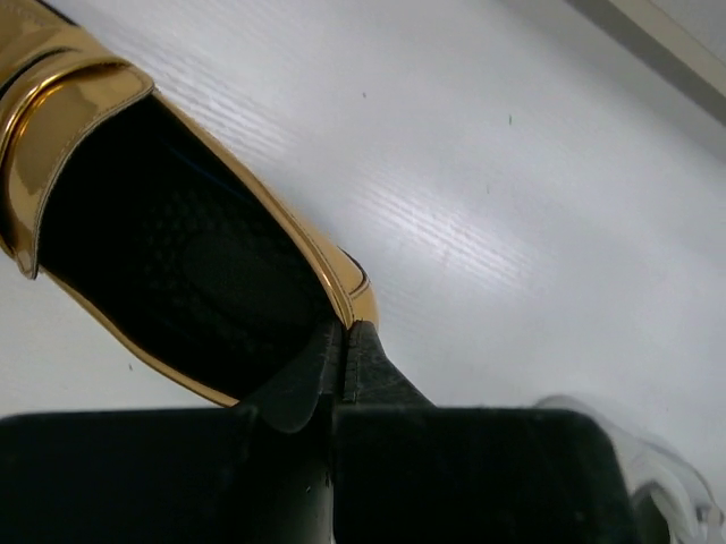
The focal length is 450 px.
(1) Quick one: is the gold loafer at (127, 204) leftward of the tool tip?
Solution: Yes.
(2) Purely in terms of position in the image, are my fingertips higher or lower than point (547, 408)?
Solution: Higher.
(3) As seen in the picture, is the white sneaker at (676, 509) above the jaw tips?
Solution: No.
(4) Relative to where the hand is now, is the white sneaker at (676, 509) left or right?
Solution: Right.
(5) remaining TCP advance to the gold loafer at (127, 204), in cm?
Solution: 6.7 centimetres.
